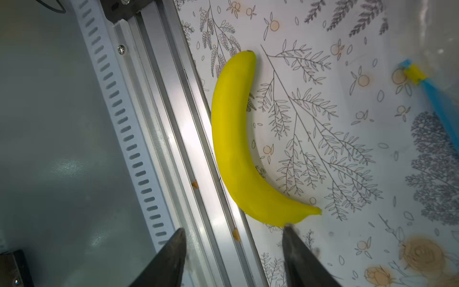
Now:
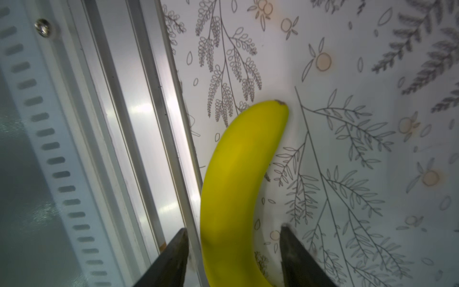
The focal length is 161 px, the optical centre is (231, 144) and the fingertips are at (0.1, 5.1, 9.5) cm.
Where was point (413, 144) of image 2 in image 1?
[344, 60]
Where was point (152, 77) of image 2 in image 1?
[178, 64]
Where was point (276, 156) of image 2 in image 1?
[257, 91]
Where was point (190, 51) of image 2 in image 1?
[198, 41]
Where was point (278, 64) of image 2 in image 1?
[248, 34]
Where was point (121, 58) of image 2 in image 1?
[160, 58]
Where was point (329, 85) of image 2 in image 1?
[280, 38]
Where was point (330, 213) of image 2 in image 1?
[301, 123]
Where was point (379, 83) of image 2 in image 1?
[311, 28]
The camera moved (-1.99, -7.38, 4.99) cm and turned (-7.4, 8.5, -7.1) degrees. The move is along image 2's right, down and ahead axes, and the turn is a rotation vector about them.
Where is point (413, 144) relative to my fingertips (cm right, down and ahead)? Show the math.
Match in image 1: (344, 60)
Lens distortion: small, but non-square pixels can throw off triangulation
Depth ≈ 9.2 cm
Right of the camera = (x - centre x) × depth / focal length = (413 - 231) × 9.2 / 161 = 10.4 cm
Down from the camera = (y - centre y) × depth / focal length = (144 - 144) × 9.2 / 161 = 0.0 cm
From the fingertips = (right, down, depth) - fingertips = (10.4, 0.0, 9.2) - (0.1, 5.1, 9.5) = (10.3, -5.1, -0.3) cm
Is that point where the fingertips would close? no
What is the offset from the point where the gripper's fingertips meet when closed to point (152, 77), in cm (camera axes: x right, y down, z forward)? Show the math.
Match in image 1: (178, 64)
Lens distortion: small, but non-square pixels can throw off triangulation
Depth ≈ 10.7 cm
Right of the camera ≈ -5.3 cm
Down from the camera ≈ -4.2 cm
From the fingertips = (right, down, depth) - fingertips = (-5.3, -4.2, 10.7) - (0.1, 5.1, 9.5) = (-5.4, -9.3, 1.2) cm
Is that point where the fingertips would close? no
